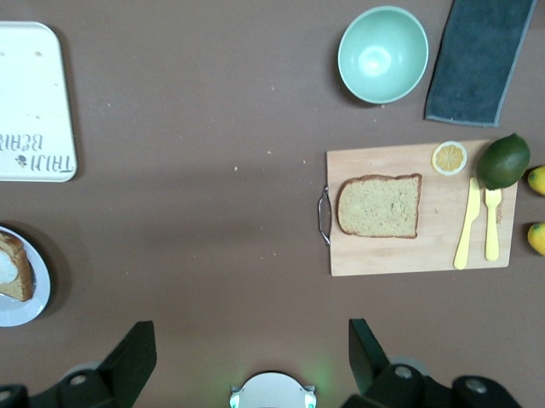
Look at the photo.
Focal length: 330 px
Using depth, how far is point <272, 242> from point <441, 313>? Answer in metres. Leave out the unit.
0.365
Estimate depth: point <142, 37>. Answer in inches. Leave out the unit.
21.3
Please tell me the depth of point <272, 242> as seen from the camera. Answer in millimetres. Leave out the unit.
626
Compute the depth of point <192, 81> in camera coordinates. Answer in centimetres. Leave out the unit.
55.7
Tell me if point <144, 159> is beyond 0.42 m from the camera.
Yes
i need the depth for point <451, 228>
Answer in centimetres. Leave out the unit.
59.1
